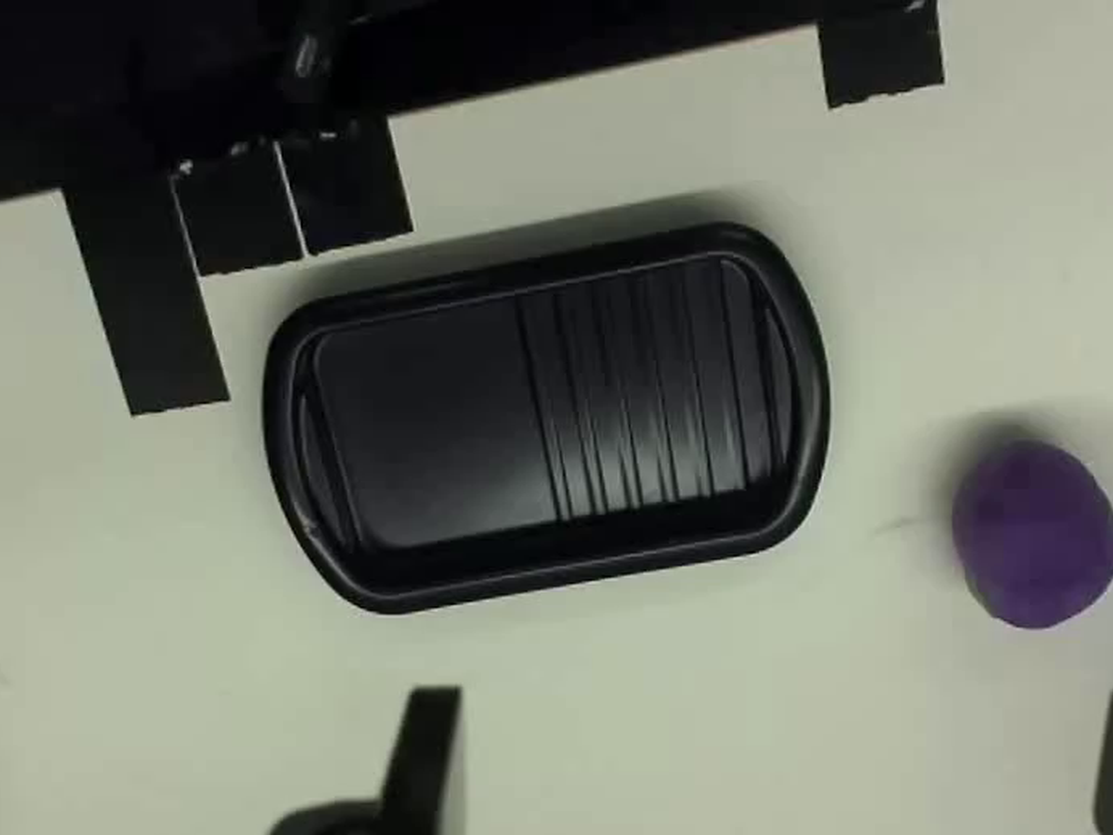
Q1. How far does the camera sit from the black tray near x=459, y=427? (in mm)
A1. 571 millimetres

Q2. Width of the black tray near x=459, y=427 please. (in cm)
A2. 15.7 centimetres

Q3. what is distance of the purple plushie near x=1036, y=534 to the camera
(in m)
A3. 0.536 metres

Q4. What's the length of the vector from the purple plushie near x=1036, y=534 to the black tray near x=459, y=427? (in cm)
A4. 27.2 centimetres

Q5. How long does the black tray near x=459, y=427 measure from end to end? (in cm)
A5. 26.6 centimetres

